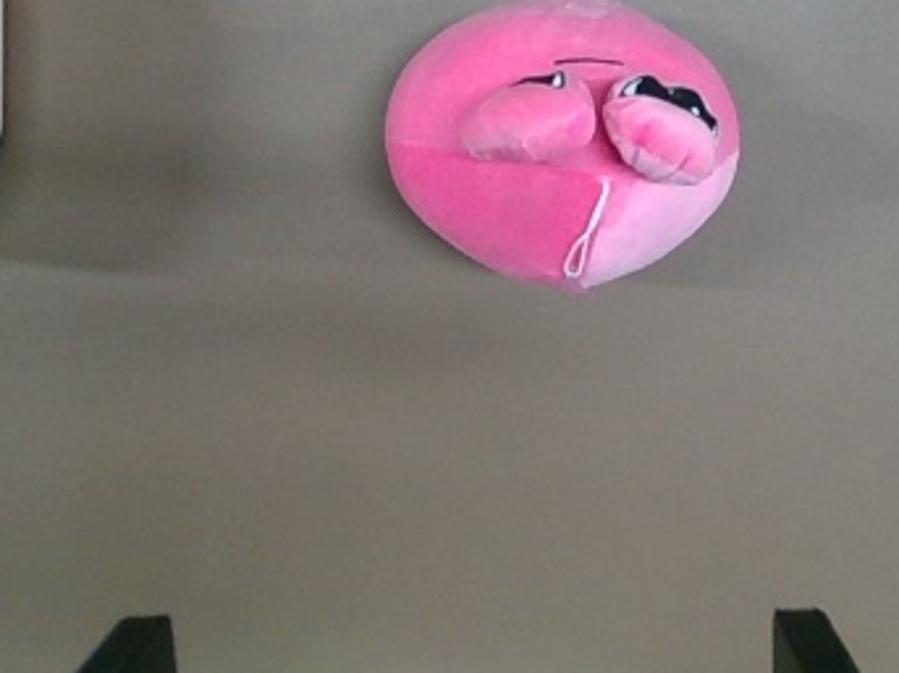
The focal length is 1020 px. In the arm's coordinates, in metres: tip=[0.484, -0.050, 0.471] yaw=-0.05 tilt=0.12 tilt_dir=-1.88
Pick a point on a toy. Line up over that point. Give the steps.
Toy: pixel (564, 134)
Going straight down, the gripper lands at: (533, 226)
Gap right in the image ≈ 0.015 m
Gap up in the image ≈ 0.051 m
Image right, in the arm's axes = (cos(yaw), sin(yaw)) = (cos(-0.05), sin(-0.05)) = (0.999, -0.050)
Image up, in the arm's axes = (-sin(yaw), cos(yaw)) = (0.050, 0.999)
Move = gap right * image right + gap up * image up = 0.015 * (0.999, -0.050) + 0.051 * (0.050, 0.999) = (0.018, 0.050) m
New position = tip + move = (0.484, -0.050) + (0.018, 0.050) = (0.502, 0.000) m
Distance to move = sqrt(0.018^2 + 0.050^2) = 0.053 m
Lined up already (within 0.02 m)? 0.053 >= 0.02, so no
